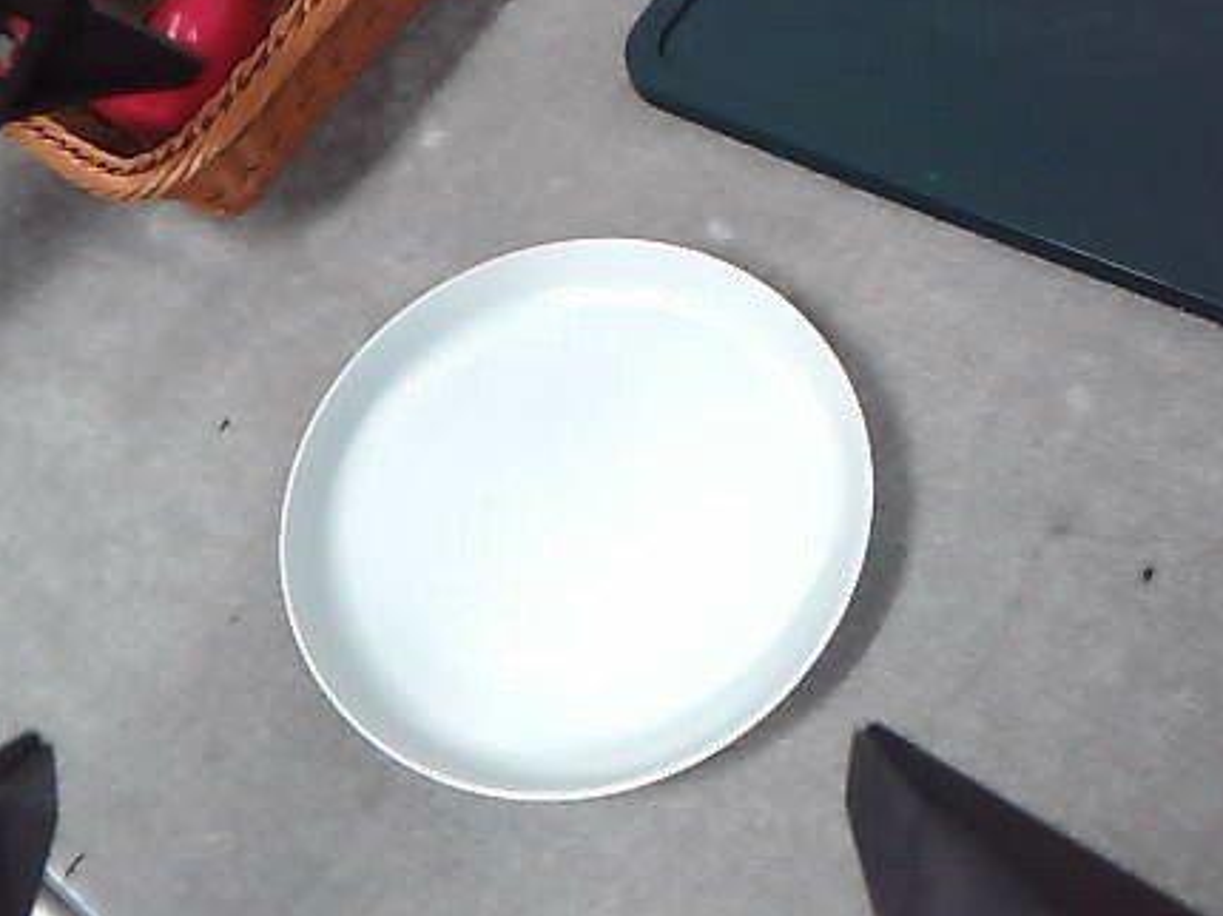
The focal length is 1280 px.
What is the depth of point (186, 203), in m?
0.525
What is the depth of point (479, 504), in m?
0.416
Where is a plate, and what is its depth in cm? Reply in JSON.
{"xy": [578, 502], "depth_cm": 40.5}
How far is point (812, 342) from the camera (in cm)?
38.7
